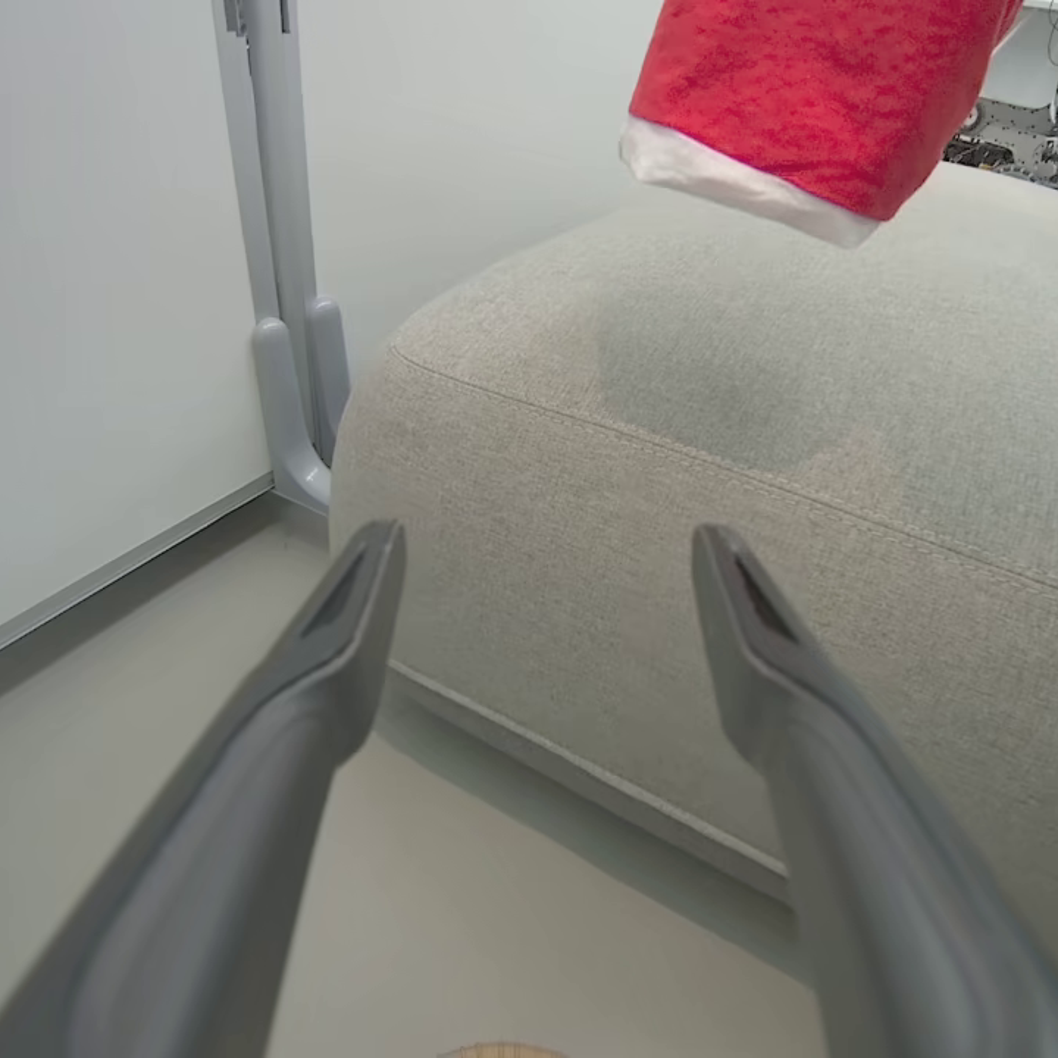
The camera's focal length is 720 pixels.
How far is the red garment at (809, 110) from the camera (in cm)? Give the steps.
Real size ~ 12.7 cm
Endpoints: (631, 110), (970, 110)
Size in the image = 970 - 631 = 339 px
Depth = focal length * real size / size in the image = 720 * 12.7 / 339 = 27.0 cm
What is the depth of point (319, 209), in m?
0.686
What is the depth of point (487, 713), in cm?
47.7
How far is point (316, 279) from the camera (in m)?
0.714
